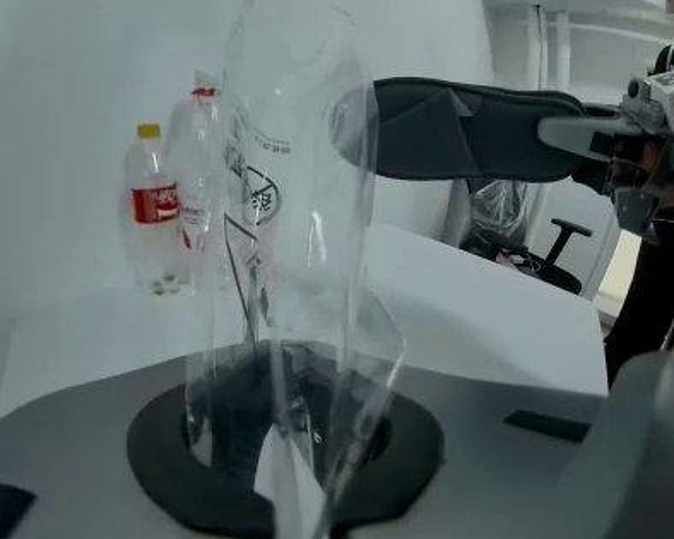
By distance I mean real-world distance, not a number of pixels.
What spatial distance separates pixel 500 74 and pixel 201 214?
7.781ft

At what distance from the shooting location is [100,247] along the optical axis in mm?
256

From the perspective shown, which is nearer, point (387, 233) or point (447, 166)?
point (447, 166)

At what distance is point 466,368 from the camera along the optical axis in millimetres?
294

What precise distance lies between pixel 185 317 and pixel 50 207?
0.228 meters

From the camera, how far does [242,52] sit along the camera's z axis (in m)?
0.270

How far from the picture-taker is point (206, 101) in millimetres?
256

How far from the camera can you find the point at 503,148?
22.7 cm

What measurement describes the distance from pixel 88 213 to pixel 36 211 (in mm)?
67

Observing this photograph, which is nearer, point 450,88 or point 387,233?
point 450,88

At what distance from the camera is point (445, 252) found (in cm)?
58.1

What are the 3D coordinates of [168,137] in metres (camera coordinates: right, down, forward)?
(-0.215, -0.167, 0.257)

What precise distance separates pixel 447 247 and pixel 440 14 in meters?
0.912

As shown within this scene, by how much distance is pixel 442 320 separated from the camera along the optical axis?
1.213 feet

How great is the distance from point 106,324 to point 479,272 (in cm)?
63.1

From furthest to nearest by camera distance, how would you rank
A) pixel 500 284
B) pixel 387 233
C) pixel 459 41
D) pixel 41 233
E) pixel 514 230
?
pixel 514 230 → pixel 459 41 → pixel 387 233 → pixel 500 284 → pixel 41 233

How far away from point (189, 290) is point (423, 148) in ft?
1.204

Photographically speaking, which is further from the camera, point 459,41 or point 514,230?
point 514,230

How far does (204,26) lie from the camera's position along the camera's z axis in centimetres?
22.1

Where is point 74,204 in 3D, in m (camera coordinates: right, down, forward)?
(-0.318, -0.066, 0.207)

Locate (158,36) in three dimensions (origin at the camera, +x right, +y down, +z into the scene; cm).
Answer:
(-21.2, -28.7, 18.6)

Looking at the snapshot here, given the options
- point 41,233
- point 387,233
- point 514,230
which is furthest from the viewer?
point 514,230

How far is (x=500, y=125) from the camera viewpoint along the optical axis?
0.216 meters
